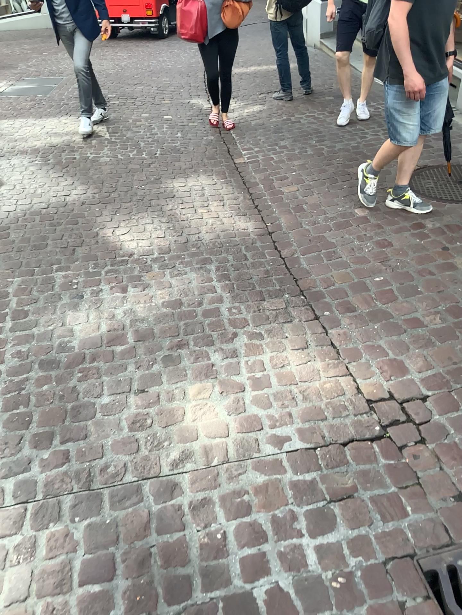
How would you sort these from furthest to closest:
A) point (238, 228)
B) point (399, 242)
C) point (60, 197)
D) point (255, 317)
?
1. point (60, 197)
2. point (238, 228)
3. point (399, 242)
4. point (255, 317)

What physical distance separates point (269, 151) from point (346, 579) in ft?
11.8

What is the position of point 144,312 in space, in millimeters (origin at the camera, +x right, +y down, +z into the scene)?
(-410, 55, 2451)

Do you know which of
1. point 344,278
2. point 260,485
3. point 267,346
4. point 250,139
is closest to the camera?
point 260,485

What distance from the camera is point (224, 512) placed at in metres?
1.57

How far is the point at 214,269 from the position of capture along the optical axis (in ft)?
9.12

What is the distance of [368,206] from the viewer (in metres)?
3.23

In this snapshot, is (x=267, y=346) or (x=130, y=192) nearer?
(x=267, y=346)

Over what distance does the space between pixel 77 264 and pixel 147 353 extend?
92 centimetres

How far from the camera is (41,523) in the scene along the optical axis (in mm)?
1547

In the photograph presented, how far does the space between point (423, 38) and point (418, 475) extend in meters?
2.13

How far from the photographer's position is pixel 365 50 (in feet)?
9.05

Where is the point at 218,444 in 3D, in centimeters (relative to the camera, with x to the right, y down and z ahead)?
(-4, 50, 178)

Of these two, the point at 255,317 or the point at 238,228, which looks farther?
the point at 238,228

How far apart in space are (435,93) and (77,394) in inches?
93.7

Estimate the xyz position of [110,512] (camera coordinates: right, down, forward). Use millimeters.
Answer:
(-366, 648, 1570)

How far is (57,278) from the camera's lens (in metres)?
2.73

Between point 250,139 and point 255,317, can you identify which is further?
point 250,139

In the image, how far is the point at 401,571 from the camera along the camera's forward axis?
4.65ft

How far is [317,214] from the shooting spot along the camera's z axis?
3254mm

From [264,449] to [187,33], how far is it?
4.00 meters

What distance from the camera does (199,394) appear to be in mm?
1993

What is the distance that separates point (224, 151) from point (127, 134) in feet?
3.70
